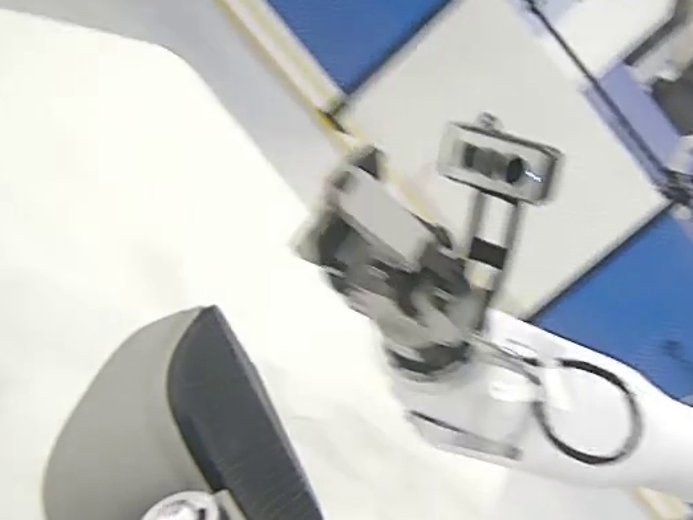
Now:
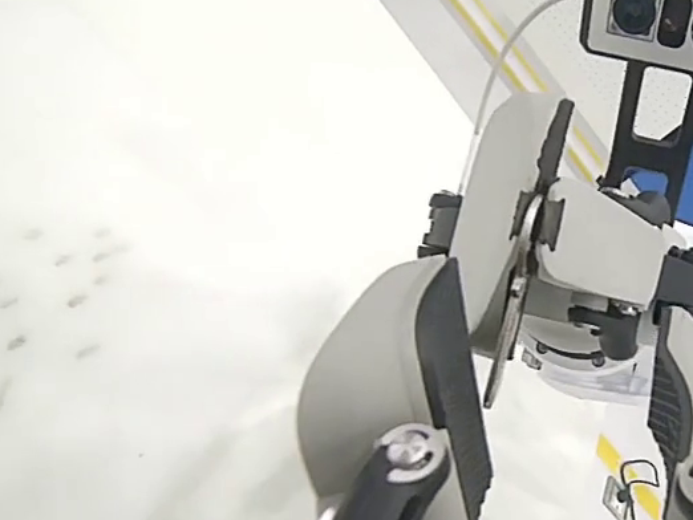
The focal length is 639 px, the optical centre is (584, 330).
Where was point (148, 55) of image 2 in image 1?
[48, 219]
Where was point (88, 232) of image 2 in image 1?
out of view
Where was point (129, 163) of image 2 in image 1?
[20, 311]
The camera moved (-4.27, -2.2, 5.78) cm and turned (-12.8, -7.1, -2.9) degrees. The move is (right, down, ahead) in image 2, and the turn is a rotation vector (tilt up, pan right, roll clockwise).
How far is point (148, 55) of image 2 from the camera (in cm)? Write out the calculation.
In image 1: (48, 219)
Lens distortion: too large to triangulate
Depth by eye ≈ 33.4 cm
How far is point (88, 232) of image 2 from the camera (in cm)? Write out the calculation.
In image 1: out of view, so can't triangulate
Depth by eye ≈ 26.1 cm
